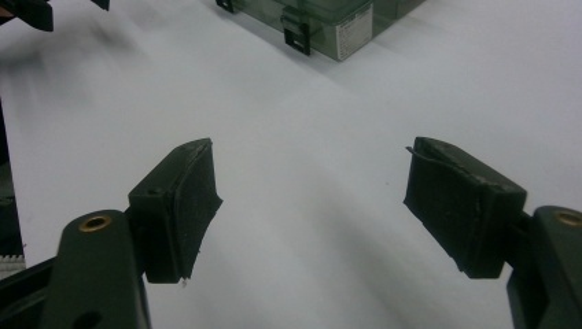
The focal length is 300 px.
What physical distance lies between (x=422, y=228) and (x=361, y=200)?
0.031 metres

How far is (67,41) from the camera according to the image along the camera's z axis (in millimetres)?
349

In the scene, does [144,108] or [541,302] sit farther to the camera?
[144,108]

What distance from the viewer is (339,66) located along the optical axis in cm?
22.1

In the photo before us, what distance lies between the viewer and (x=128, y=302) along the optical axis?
1.93 inches

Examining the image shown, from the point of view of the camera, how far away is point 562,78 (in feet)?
0.572

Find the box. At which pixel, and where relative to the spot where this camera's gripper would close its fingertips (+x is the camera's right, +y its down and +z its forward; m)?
(330,21), offset (0.017, -0.101, 0.083)

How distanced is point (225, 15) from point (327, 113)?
18.4 cm

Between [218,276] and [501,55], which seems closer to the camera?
[218,276]

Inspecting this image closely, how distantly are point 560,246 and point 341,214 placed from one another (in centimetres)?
10.0

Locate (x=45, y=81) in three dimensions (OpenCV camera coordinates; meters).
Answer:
(-0.252, -0.085, 0.305)

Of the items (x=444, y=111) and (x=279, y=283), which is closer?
(x=279, y=283)

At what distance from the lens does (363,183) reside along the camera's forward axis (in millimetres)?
162

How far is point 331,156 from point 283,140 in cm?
3.4

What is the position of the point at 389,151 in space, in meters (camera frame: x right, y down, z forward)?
(0.056, -0.007, 0.170)

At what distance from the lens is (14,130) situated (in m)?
0.265

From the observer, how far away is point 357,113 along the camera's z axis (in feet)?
0.630

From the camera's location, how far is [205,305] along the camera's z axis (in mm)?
142
